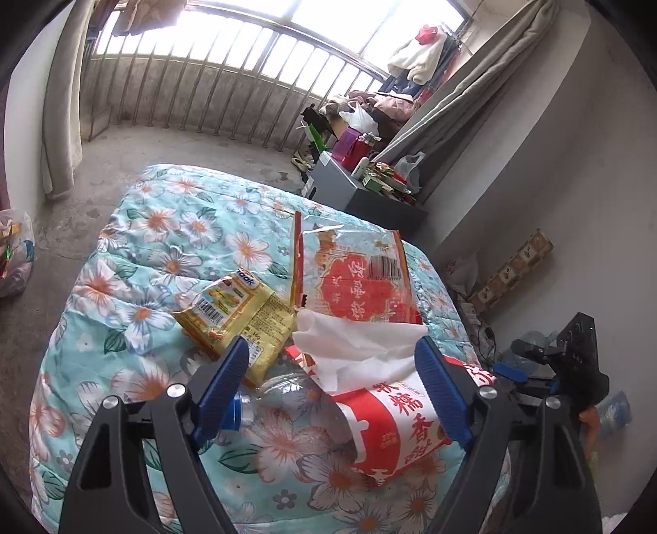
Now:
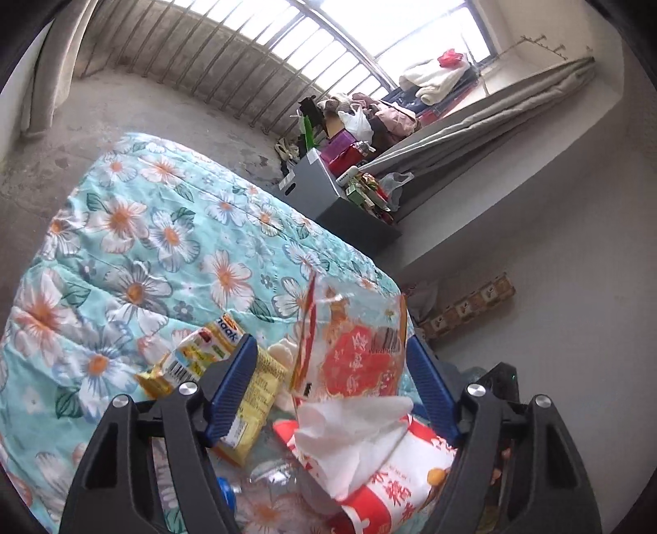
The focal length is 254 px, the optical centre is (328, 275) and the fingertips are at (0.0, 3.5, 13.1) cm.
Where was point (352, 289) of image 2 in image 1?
[342, 226]
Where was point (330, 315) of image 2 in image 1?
[319, 244]
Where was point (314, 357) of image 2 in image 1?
[311, 279]
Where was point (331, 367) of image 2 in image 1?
[331, 291]
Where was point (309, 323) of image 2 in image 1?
[299, 247]
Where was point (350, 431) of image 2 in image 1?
[354, 344]
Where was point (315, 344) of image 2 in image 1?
[309, 266]
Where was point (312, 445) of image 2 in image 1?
[308, 343]
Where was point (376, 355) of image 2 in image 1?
[377, 282]
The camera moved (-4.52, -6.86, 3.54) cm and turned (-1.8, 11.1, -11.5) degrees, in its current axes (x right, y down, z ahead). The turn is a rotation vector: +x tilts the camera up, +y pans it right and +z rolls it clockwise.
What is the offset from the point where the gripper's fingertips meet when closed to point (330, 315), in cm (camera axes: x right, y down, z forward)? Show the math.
Same point in image 1: (319, 244)
Lens distortion: small
With the camera's turn undone = (319, 244) rotated by (1.8, -11.1, 11.5) degrees = (276, 229)
Shift in y = 229 - 315 = -86 px
Pixels from centre = 229 - 275 = -46 px
Depth = (focal length · move down - pixels from centre · move ahead) / shift = (254 · (-6.86) - (-46) · 3.54) / (-86) = (-1742.44 - (-162.84)) / (-86) = -1579.6 / (-86) = 18.4 cm
Right of the camera = (x - centre x) · depth / focal length = (330 - 328) · 18.4 / 254 = 0.1 cm
Down from the camera = (y - centre y) · depth / focal length = (315 - 275) · 18.4 / 254 = 2.9 cm
Offset = (right, down, depth) - fingertips = (0.1, 2.9, 18.4) - (0.0, 3.5, 13.1) = (0.1, -0.6, 5.3) cm
Would the fingertips close on that exact spot? no
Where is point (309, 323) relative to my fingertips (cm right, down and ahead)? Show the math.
Same point in image 1: (299, 247)
Lens distortion: small
With the camera's turn undone = (299, 247) rotated by (1.8, -11.1, 11.5) degrees = (255, 227)
Shift in y = 227 - 323 = -96 px
Pixels from centre = 227 - 275 = -48 px
Depth = (focal length · move down - pixels from centre · move ahead) / shift = (254 · (-6.86) - (-48) · 3.54) / (-96) = (-1742.44 - (-169.92)) / (-96) = -1572.52 / (-96) = 16.4 cm
Right of the camera = (x - centre x) · depth / focal length = (309 - 328) · 16.4 / 254 = -1.2 cm
Down from the camera = (y - centre y) · depth / focal length = (323 - 275) · 16.4 / 254 = 3.1 cm
Offset = (right, down, depth) - fingertips = (-1.2, 3.1, 16.4) - (0.0, 3.5, 13.1) = (-1.2, -0.4, 3.3) cm
Would the fingertips close on that exact spot? no
